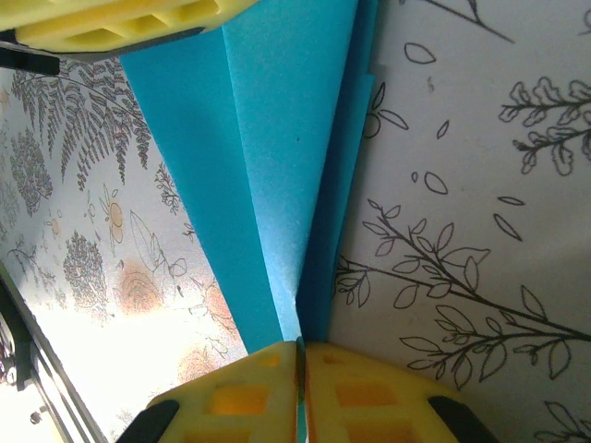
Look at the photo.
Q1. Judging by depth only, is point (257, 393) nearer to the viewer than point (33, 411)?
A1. Yes.

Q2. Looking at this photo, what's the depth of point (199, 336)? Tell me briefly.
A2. 0.126m.

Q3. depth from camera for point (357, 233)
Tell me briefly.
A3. Close to 0.079m.

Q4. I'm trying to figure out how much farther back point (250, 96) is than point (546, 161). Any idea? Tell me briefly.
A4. Point (250, 96) is farther by 0.026m.

